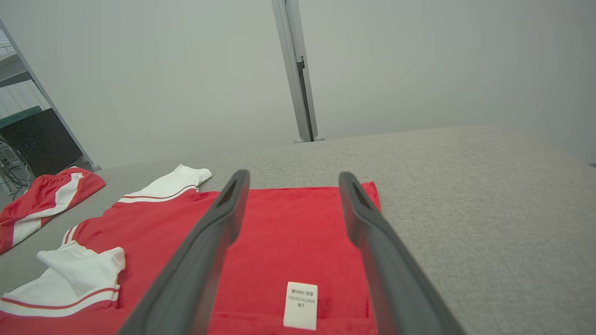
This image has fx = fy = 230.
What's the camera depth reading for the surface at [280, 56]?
25.8 inches
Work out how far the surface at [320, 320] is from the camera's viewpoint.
6.7 inches
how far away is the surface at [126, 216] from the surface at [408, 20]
28.9 inches
